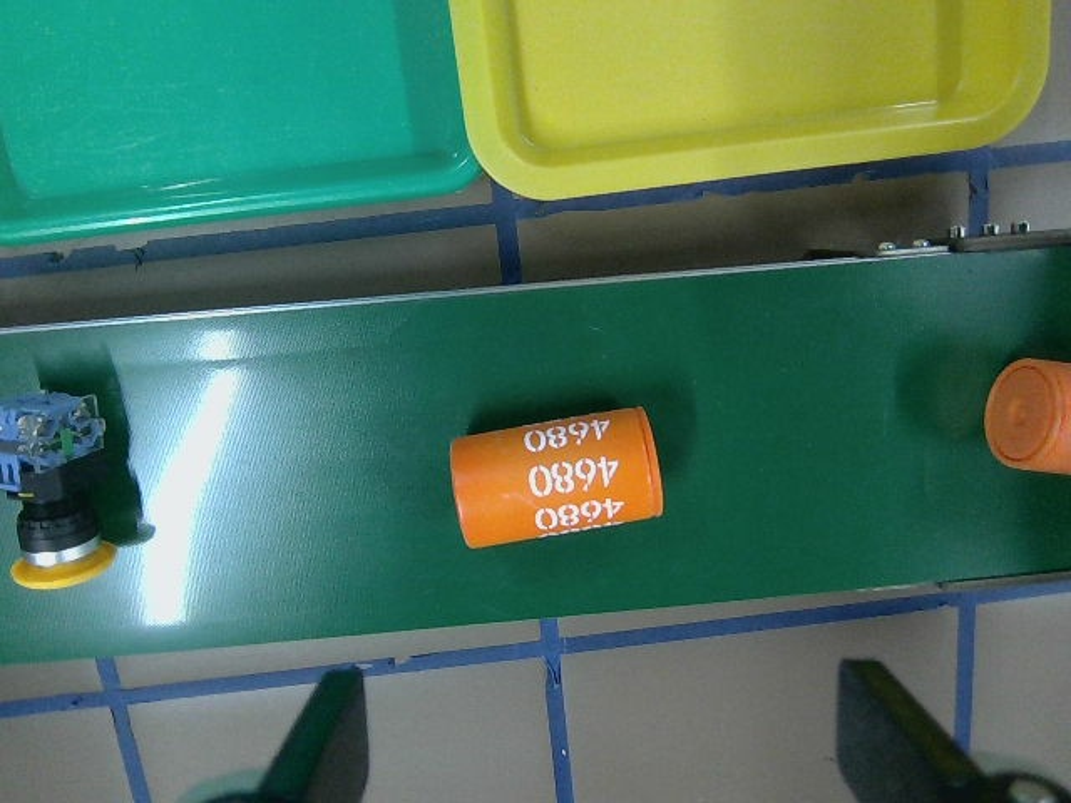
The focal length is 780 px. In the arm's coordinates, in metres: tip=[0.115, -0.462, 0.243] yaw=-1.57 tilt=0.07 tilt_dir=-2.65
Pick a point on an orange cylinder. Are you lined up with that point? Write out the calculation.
Orange cylinder: at (581, 472)
Going straight down, the gripper lands at: (557, 485)
Offset right in the image ≈ 0.009 m
Offset up in the image ≈ 0.005 m
Image right, in the arm's axes = (cos(yaw), sin(yaw)) = (cos(-1.57), sin(-1.57)) = (0.001, -1.000)
Image up, in the arm's axes = (-sin(yaw), cos(yaw)) = (1.000, 0.001)
Move = offset right × image right + offset up × image up = 0.009 × (0.001, -1.000) + 0.005 × (1.000, 0.001) = (0.005, -0.009) m
Target = tip + move = (0.115, -0.462) + (0.005, -0.009) = (0.120, -0.471) m
Distance to move = √(0.005² + (-0.009)²) = 0.010 m
Lined up (within 0.02 m)? 0.010 < 0.02, so yes
